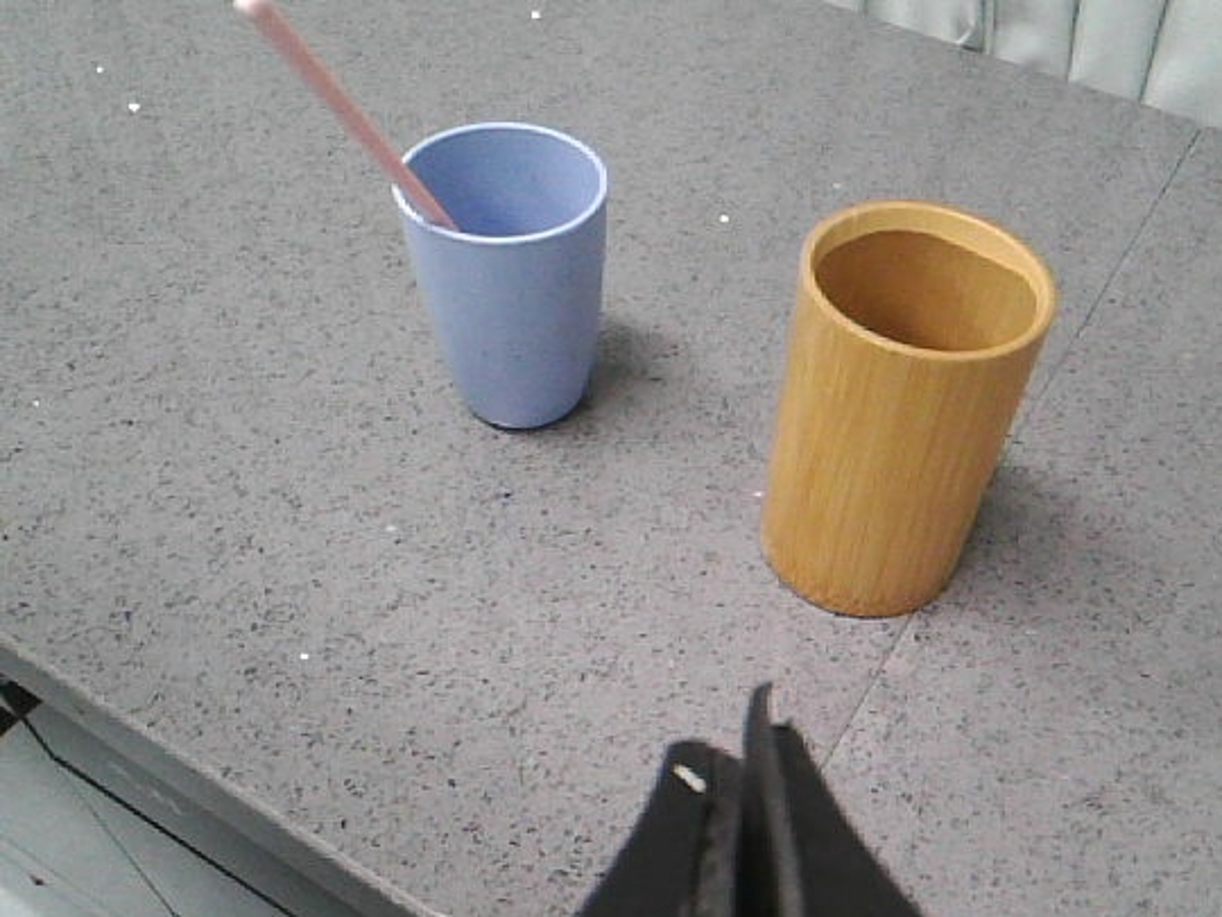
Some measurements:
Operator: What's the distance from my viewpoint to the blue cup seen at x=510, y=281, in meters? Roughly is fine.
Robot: 0.40 m, roughly.
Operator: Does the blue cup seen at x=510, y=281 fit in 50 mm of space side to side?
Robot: no
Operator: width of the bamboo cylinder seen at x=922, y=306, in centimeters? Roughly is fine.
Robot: 8 cm
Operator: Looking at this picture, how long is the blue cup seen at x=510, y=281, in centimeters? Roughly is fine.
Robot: Around 12 cm long.
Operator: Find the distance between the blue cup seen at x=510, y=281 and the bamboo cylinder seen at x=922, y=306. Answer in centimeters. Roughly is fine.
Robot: It's about 15 cm.
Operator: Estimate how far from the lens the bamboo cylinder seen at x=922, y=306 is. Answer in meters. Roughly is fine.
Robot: Roughly 0.40 m.
